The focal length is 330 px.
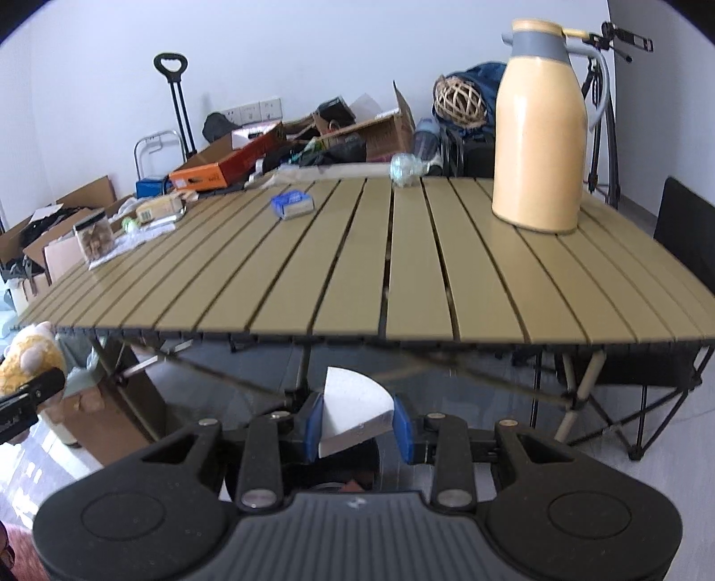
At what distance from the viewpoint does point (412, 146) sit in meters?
0.792

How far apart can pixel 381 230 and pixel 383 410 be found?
13.65 inches

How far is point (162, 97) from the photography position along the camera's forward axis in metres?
1.025

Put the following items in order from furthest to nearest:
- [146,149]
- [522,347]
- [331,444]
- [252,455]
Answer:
[146,149] → [522,347] → [331,444] → [252,455]

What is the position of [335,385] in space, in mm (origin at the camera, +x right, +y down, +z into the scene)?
(-10, 28, 143)

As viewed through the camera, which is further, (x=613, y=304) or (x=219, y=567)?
(x=613, y=304)

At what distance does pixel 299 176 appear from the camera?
2.465ft

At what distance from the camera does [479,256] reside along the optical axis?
36.1 cm

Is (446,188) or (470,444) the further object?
(446,188)

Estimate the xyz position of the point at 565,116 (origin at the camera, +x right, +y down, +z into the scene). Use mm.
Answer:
(266, -265, 307)

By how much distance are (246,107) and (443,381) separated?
124.5 cm

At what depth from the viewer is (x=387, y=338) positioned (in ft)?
0.858

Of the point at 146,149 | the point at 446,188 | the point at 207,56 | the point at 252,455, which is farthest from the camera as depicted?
the point at 146,149

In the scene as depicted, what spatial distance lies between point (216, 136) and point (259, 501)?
1.365m

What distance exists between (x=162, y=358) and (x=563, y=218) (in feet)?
2.039

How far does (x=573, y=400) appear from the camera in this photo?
393 millimetres

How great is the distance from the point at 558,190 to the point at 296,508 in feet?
1.564

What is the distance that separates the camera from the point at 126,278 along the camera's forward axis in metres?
0.424

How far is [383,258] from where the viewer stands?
1.220 feet

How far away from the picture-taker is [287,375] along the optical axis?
935 mm

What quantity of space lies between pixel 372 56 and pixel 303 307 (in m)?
1.162

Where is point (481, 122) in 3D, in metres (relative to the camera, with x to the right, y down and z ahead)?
(0.401, -0.656, 0.901)
